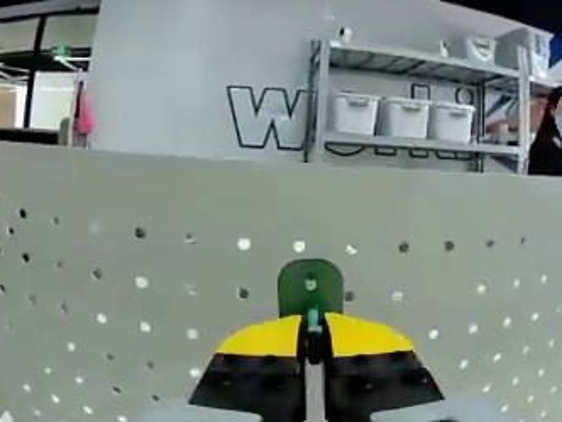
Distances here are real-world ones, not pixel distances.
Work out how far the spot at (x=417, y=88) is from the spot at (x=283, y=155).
4.0 feet
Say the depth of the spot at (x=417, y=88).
8.6 feet
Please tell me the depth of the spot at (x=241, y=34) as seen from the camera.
8.2 feet
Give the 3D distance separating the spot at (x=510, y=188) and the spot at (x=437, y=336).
0.3 feet
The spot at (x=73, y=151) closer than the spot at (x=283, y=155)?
yep
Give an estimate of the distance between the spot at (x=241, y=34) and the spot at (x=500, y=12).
7.9 feet
